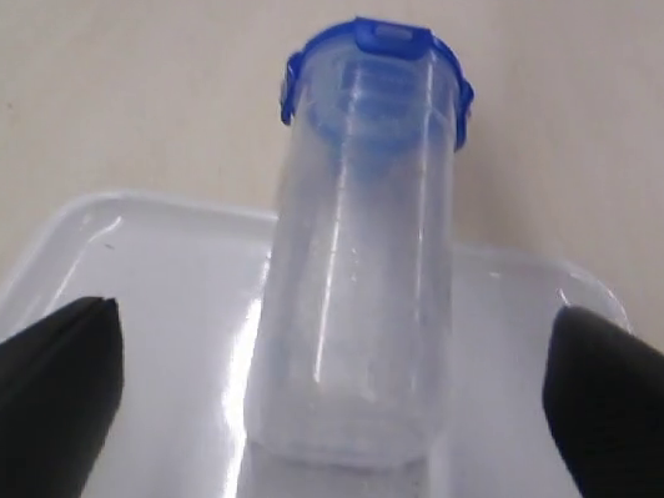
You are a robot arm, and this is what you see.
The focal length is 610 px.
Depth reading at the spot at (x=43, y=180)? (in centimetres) 30.4 cm
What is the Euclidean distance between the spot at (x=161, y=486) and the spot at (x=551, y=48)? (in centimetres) 40.5 cm
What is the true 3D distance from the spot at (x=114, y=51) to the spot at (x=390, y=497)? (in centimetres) 31.8 cm
